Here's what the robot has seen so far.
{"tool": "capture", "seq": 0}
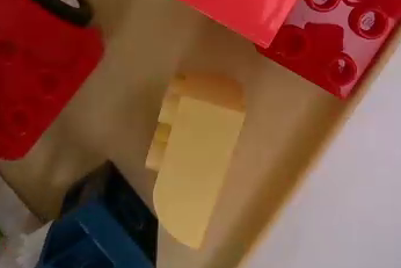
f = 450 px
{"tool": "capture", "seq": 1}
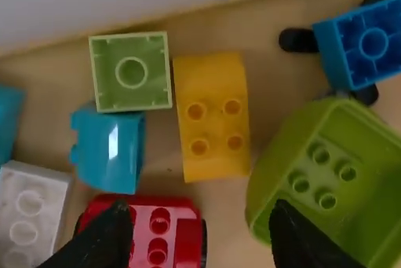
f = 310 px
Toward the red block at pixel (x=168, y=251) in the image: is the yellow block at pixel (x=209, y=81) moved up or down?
down
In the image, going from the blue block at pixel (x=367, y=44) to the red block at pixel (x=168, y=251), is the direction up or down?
down
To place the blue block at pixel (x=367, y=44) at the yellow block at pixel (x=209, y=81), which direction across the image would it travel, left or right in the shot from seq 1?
left
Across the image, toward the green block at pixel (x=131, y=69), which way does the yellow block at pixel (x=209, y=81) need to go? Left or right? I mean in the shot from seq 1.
left
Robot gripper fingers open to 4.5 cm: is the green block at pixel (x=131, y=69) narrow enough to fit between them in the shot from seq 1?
Yes
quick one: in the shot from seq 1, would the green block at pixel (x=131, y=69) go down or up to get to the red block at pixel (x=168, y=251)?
down
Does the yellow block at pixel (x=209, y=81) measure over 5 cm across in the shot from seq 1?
No
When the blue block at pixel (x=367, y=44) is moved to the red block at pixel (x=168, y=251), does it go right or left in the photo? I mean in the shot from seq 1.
left
